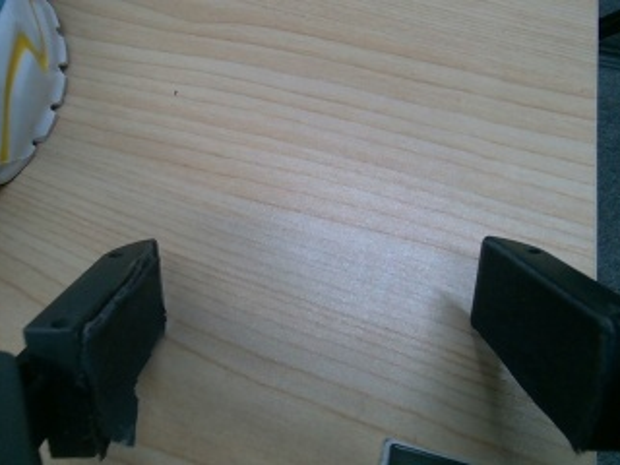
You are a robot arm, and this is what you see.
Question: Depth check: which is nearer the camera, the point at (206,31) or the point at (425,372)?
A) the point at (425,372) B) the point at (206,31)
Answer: A) the point at (425,372)

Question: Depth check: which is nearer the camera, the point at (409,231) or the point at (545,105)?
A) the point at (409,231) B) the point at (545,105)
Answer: A) the point at (409,231)

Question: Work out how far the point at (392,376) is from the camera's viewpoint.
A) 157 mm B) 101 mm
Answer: B) 101 mm

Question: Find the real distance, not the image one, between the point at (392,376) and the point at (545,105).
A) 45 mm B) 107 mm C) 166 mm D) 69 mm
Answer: B) 107 mm

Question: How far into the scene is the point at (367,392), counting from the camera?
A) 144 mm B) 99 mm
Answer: B) 99 mm

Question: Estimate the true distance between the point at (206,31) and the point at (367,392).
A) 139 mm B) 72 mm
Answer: A) 139 mm

